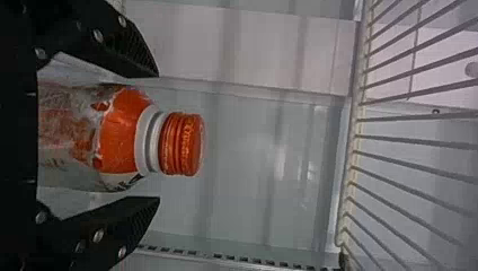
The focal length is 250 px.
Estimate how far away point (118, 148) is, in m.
0.126
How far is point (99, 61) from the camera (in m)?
0.140
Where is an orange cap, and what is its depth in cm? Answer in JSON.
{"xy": [179, 145], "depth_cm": 13.5}
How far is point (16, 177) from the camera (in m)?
0.069
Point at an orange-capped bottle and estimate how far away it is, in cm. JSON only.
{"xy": [113, 140], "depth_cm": 12.5}
